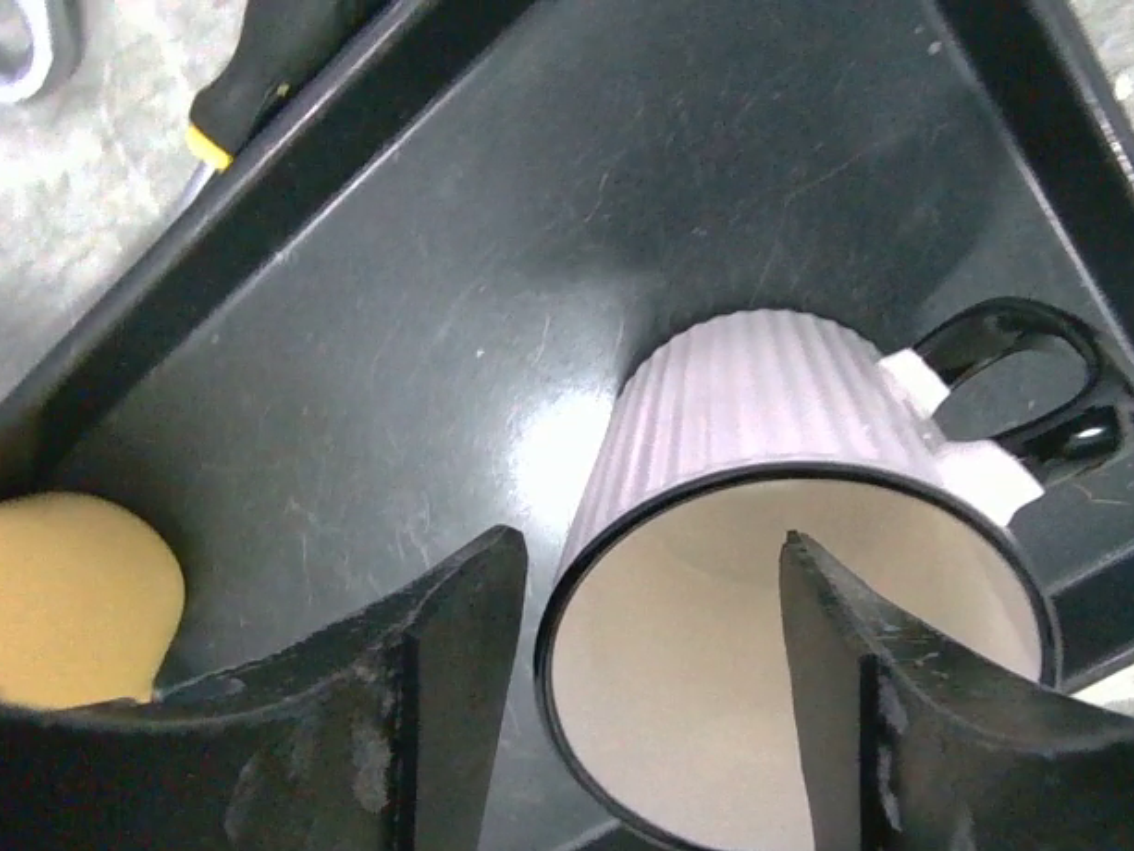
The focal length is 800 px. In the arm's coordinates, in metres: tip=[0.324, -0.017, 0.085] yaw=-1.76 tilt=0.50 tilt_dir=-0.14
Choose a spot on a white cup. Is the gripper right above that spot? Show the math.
White cup: pixel (774, 439)
Spot straight below the gripper: (649, 542)
Error right in the picture ≈ 0.022 m
Error up in the picture ≈ 0.026 m
Picture right, in the arm's axes = (cos(yaw), sin(yaw)) = (cos(-1.76), sin(-1.76)) = (-0.188, -0.982)
Picture up, in the arm's axes = (-sin(yaw), cos(yaw)) = (0.982, -0.188)
Move = error right × picture right + error up × picture up = 0.022 × (-0.188, -0.982) + 0.026 × (0.982, -0.188) = (0.021, -0.026) m
New position = tip + move = (0.324, -0.017) + (0.021, -0.026) = (0.345, -0.043) m
Length of the move = √(0.021² + (-0.026)²) = 0.033 m
Lined up (within 0.02 m)? 0.033 ≥ 0.02, so no
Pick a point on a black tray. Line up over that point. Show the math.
Black tray: pixel (561, 174)
Spot straight below the gripper: (649, 542)
Error right in the picture ≈ -0.026 m
Error up in the picture ≈ 0.060 m
Picture right, in the arm's axes = (cos(yaw), sin(yaw)) = (cos(-1.76), sin(-1.76)) = (-0.188, -0.982)
Picture up, in the arm's axes = (-sin(yaw), cos(yaw)) = (0.982, -0.188)
Move = error right × picture right + error up × picture up = -0.026 × (-0.188, -0.982) + 0.060 × (0.982, -0.188) = (0.064, 0.014) m
New position = tip + move = (0.324, -0.017) + (0.064, 0.014) = (0.388, -0.003) m
Length of the move = √(0.064² + 0.014²) = 0.066 m
Lined up before moving (within 0.02 m)? 0.066 ≥ 0.02, so no
